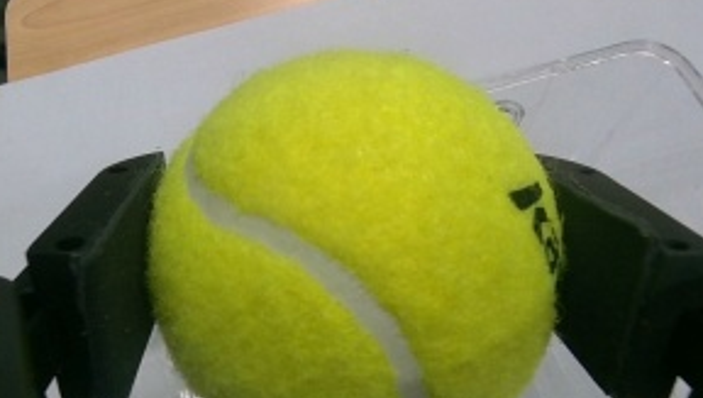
Operator: Tell me the distance from the viewpoint to the spot at pixel (596, 28). (Unit: centimetres)
Robot: 24.6
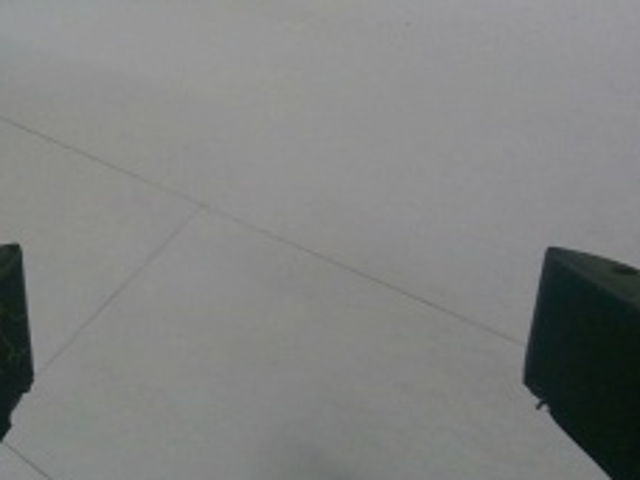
Operator: Tell me the distance from the viewpoint to the spot at pixel (130, 315). (Unit: centimetres)
Robot: 16.7
